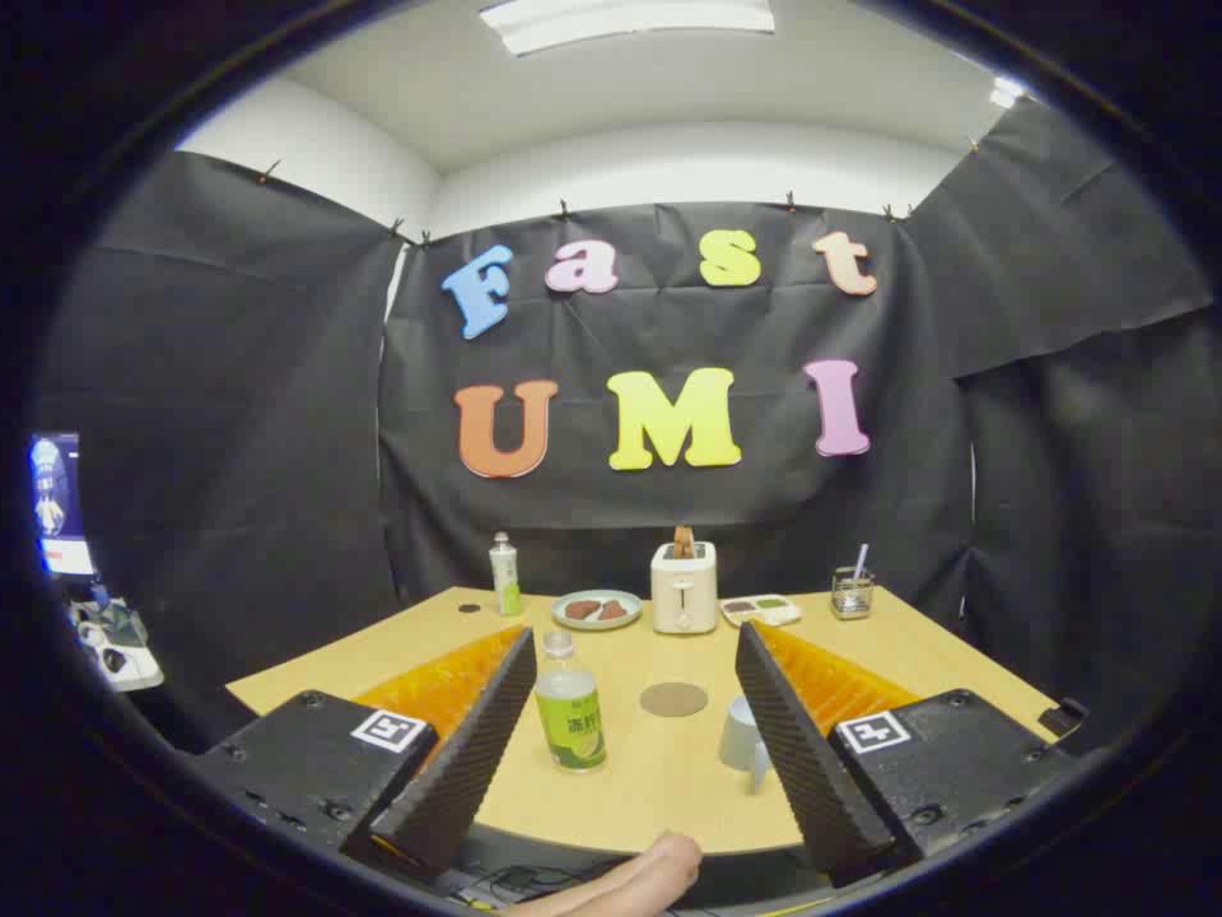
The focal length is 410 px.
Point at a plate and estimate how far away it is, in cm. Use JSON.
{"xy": [596, 610], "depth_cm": 82.2}
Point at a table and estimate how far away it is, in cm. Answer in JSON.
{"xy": [938, 661], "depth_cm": 44.0}
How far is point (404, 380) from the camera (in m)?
1.069
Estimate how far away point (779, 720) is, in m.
0.086
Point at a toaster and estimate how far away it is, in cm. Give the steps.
Pixel: (682, 589)
Opposite edges: (650, 589), (715, 586)
Size in pixels = √((715 - 650)² + (589 - 586)²) = 65 px
Real size ≈ 11.7 cm
Distance = focal length · real size / size in pixels = 410 · 11.7 / 65 = 73.8 cm
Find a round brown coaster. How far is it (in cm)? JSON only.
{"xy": [672, 697], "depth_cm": 46.6}
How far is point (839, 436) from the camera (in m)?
0.996
